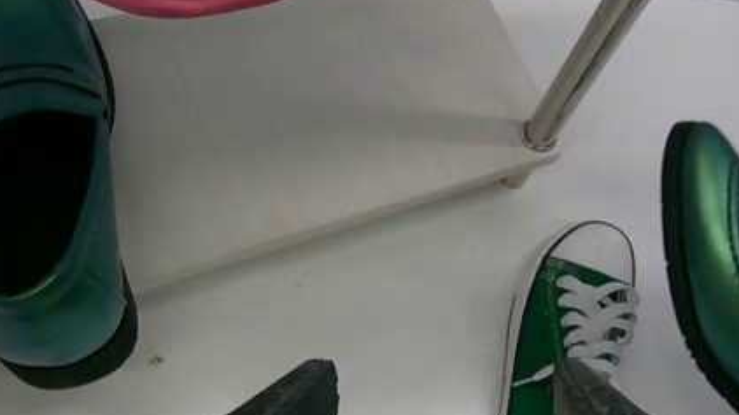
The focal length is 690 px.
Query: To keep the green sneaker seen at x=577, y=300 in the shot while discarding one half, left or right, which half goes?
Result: left
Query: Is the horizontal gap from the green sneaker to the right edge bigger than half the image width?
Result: no
